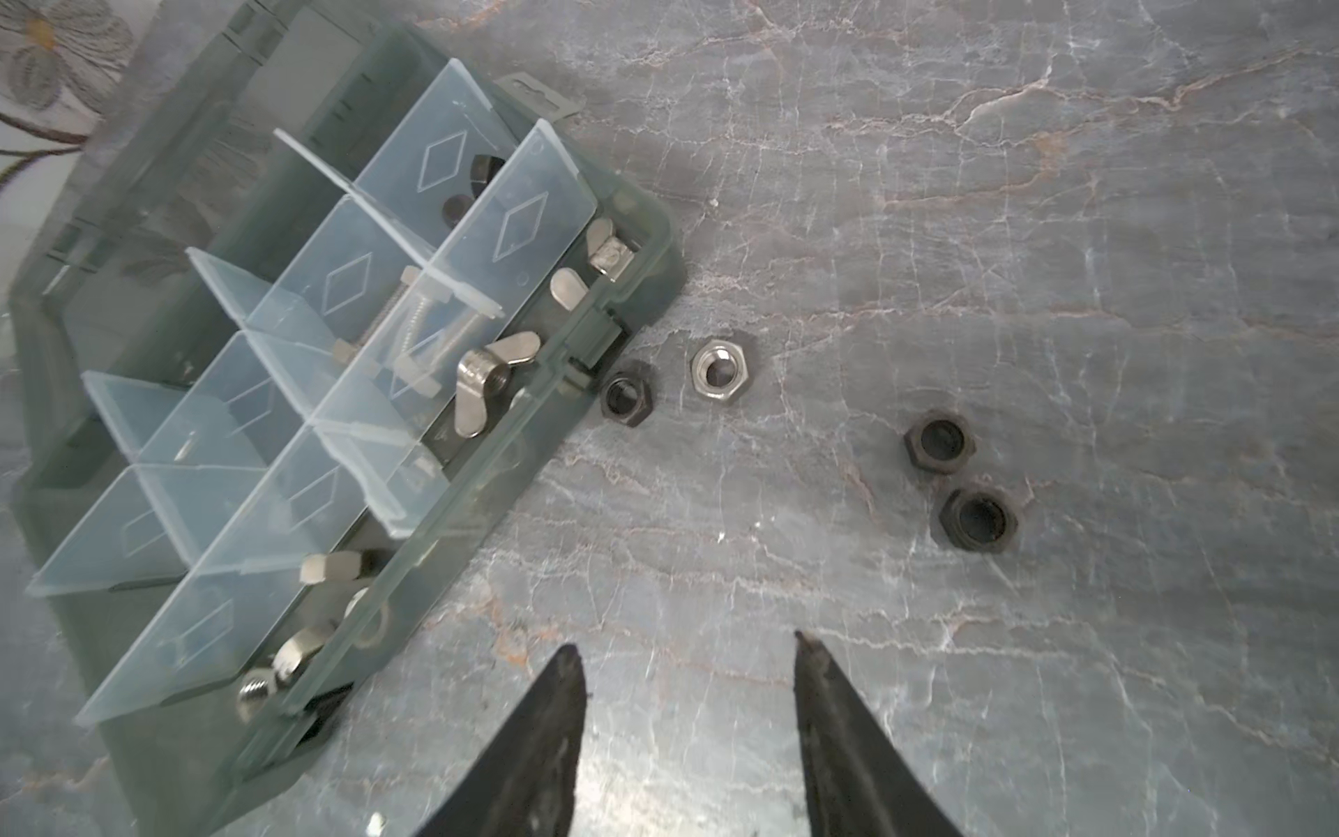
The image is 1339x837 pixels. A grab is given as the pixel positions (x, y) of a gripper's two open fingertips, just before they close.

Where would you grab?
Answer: [[678, 404], [766, 347]]

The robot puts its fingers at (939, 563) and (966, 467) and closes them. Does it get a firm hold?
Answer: No

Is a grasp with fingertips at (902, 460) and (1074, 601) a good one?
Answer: No

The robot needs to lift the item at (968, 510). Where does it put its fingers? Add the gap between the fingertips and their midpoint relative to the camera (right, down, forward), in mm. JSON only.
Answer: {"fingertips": [[912, 552], [1037, 487]], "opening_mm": 49, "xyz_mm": [106, 41, 175]}

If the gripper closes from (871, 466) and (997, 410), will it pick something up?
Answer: Yes

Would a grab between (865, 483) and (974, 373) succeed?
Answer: Yes

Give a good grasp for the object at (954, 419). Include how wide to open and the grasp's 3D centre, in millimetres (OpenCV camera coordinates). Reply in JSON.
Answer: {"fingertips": [[870, 451], [1003, 440]], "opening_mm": 47, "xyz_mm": [96, 16, 183]}

